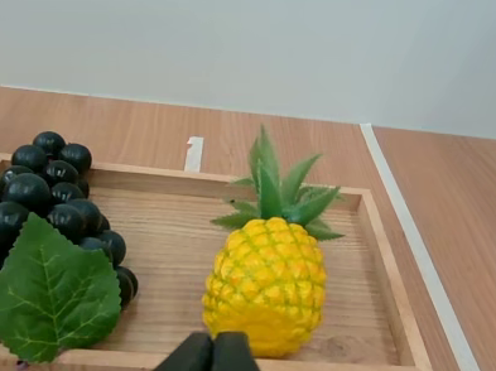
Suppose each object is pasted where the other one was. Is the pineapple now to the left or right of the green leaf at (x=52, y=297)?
left
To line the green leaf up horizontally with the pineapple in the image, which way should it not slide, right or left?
left
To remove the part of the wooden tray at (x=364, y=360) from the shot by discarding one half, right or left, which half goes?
right
